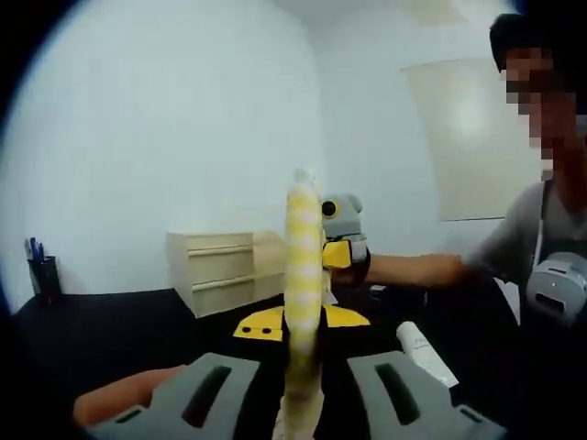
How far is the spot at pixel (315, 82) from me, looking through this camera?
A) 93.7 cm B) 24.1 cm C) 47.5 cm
A

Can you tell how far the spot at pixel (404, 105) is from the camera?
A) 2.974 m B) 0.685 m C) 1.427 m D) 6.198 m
B

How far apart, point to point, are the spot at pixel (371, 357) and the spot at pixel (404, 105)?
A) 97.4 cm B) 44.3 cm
A

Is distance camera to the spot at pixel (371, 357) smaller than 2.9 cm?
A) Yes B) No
B

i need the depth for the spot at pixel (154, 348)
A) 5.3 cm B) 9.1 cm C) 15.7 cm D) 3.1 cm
C

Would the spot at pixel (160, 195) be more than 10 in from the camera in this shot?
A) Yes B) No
A

